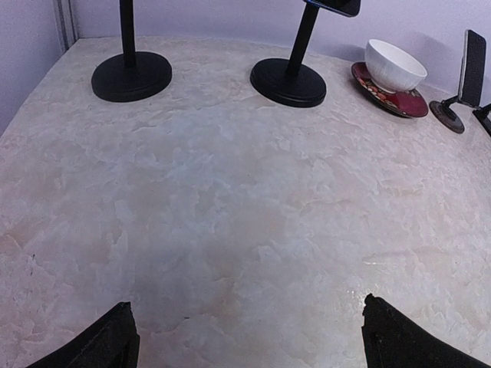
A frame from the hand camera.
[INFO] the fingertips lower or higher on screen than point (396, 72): lower
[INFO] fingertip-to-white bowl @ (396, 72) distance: 420 mm
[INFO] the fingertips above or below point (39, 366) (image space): above
